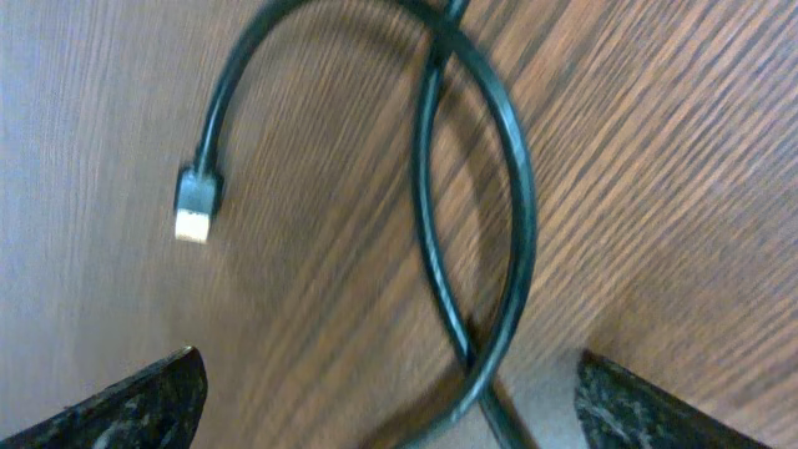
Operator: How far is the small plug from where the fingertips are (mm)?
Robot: 106
